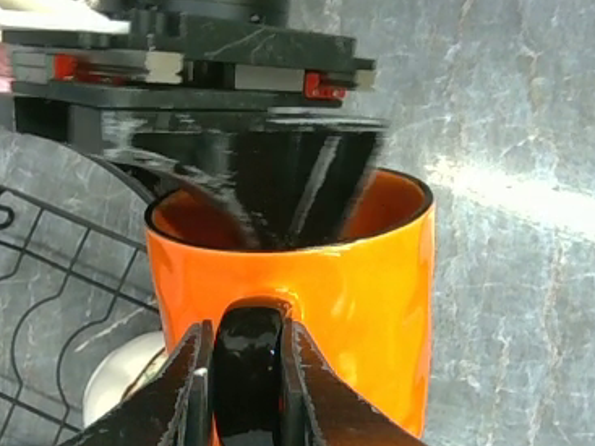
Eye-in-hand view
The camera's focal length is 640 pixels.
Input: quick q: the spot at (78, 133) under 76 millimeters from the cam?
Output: no
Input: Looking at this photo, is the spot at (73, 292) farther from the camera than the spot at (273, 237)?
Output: yes
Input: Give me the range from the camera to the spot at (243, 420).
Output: 129 millimeters
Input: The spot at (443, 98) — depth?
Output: 414 millimeters
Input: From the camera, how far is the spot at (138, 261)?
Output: 417 millimeters
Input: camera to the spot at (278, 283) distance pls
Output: 155 millimeters
